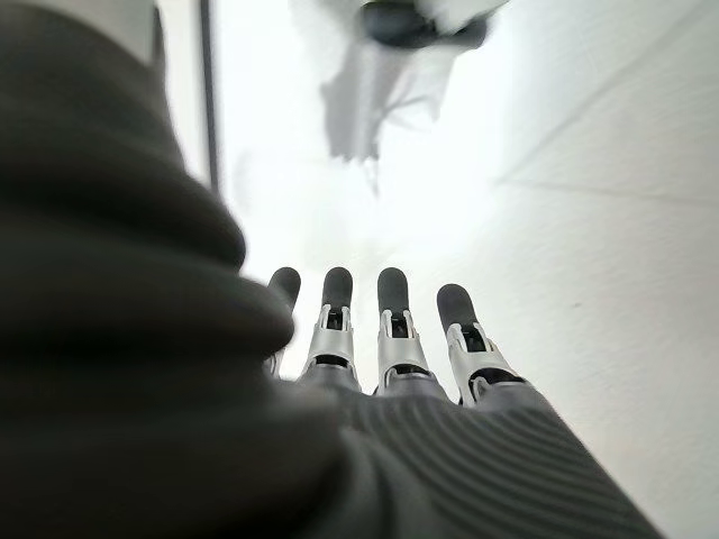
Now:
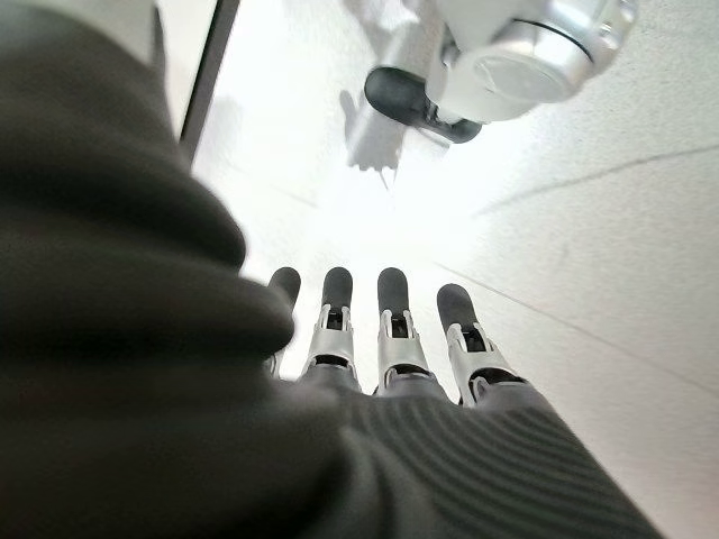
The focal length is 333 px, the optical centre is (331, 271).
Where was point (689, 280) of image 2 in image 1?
out of view
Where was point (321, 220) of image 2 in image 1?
[360, 168]
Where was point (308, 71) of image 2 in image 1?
[304, 20]
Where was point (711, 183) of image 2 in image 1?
out of view
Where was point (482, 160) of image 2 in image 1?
[512, 42]
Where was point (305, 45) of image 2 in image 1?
out of view
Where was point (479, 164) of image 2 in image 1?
[510, 48]
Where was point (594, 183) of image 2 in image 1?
[643, 26]
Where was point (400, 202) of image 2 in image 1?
[436, 120]
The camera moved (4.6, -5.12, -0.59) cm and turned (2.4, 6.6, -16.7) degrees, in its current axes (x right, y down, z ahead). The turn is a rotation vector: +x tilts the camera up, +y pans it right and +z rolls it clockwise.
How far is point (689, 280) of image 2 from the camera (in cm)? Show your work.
Match in image 1: out of view, so can't triangulate
Depth ≈ 48.8 cm
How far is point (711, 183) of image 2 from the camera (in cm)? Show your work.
Match in image 1: out of view, so can't triangulate
Depth ≈ 45.7 cm
